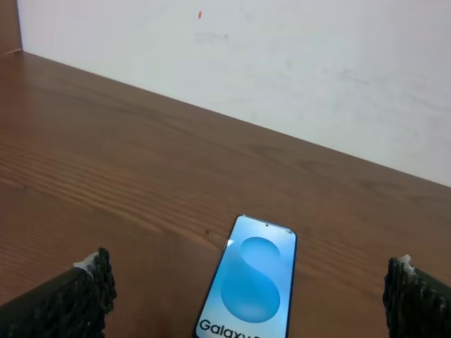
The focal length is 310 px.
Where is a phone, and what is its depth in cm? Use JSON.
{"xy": [244, 314], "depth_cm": 25.8}
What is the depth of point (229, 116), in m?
0.616
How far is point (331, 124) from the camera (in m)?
0.590
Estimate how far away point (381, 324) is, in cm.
29.7
